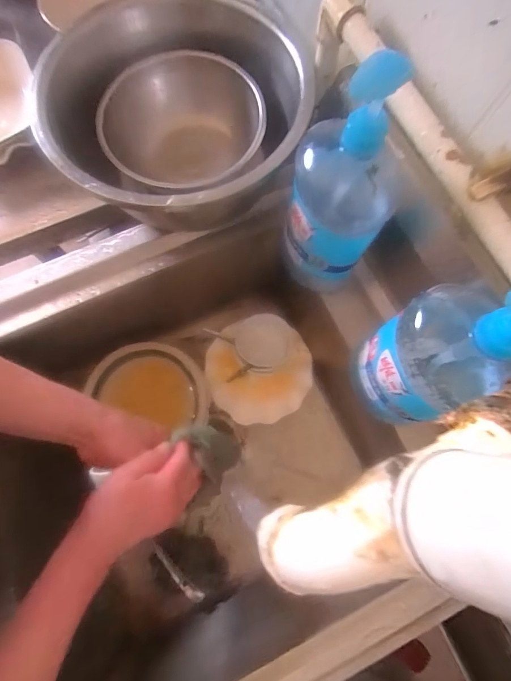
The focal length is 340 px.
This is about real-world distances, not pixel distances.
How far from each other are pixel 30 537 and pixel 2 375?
0.842 feet

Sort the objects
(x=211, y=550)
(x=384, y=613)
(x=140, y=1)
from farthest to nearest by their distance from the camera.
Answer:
1. (x=211, y=550)
2. (x=140, y=1)
3. (x=384, y=613)

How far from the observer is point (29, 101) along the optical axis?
1.743ft

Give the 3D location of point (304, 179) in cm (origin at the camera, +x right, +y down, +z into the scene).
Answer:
(5.5, -18.1, 38.3)

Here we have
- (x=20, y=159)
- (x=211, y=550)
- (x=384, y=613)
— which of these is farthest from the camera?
(x=211, y=550)

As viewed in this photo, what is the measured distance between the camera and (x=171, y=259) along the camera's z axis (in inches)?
19.79

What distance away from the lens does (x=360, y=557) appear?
7.9cm

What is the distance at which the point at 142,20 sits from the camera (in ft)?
1.54

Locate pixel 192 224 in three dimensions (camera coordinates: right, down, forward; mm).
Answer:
(-92, -169, 496)

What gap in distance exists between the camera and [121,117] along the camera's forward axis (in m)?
0.50

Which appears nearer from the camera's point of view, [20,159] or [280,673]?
[280,673]

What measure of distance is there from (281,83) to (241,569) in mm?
772

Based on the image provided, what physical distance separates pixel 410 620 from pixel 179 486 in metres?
0.30

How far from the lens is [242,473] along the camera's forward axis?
0.67m

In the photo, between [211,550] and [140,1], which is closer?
[140,1]

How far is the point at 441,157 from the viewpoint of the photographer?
316 mm

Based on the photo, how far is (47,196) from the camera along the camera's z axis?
1.671ft

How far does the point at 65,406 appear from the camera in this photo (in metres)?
0.34

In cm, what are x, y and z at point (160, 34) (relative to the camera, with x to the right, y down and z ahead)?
(-14.0, -45.1, 50.1)

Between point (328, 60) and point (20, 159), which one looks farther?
point (20, 159)

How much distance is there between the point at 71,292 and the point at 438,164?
474 mm

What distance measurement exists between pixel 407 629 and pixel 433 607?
0.128ft

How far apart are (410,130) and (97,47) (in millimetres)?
452
